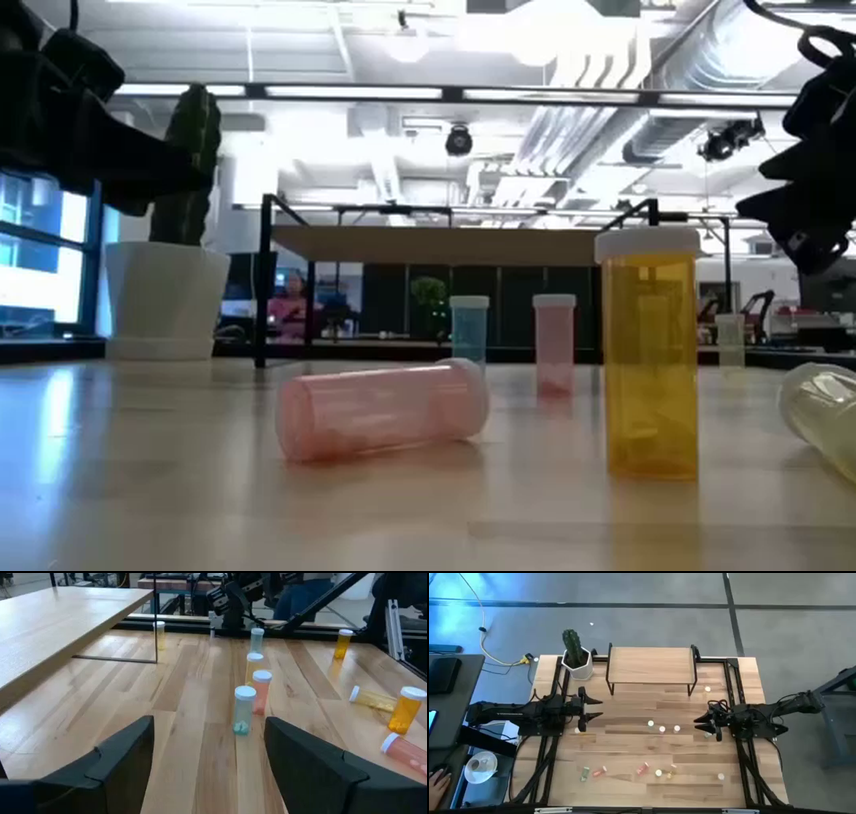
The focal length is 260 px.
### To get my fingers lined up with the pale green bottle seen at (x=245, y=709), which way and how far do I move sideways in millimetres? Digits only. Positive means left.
-58

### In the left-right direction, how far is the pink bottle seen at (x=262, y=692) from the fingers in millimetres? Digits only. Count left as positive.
-91

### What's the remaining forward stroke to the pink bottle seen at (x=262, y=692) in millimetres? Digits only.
256

